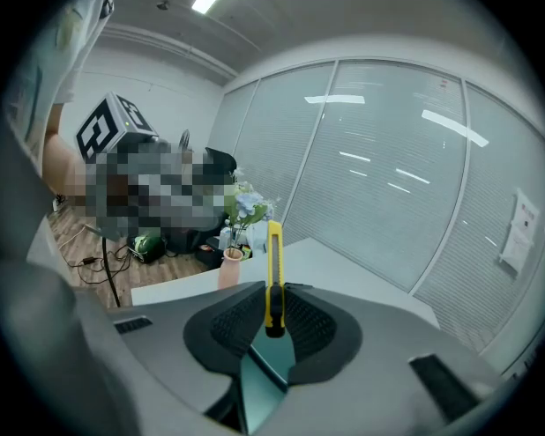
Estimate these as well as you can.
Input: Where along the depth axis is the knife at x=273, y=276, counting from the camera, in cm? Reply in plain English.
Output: From the viewpoint of this photo, the knife at x=273, y=276 is 11.2 cm away.
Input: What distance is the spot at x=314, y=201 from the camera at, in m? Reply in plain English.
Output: In this image, the depth of the spot at x=314, y=201 is roughly 0.983 m.
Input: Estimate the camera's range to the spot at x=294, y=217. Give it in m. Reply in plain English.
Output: In camera coordinates, the spot at x=294, y=217 has a depth of 1.103 m.
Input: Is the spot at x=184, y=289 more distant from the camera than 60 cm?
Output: No.
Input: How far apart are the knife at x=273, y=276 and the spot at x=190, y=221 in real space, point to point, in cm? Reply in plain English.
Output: distance from the knife at x=273, y=276 to the spot at x=190, y=221 is roughly 10.2 cm
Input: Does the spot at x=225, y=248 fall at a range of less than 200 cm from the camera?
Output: Yes.
